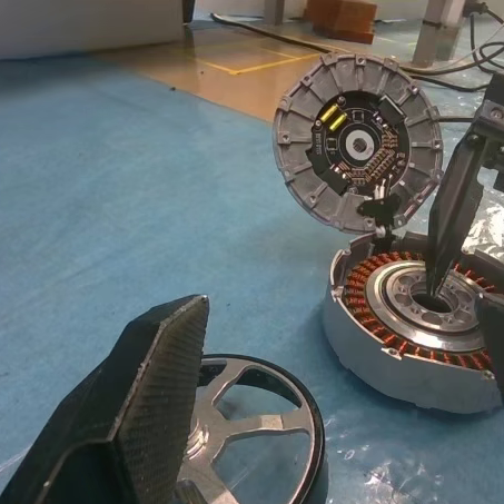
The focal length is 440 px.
For the lid, the width is 9.0 cm.
Judging by eye, the lid is 23.0 cm from the camera.
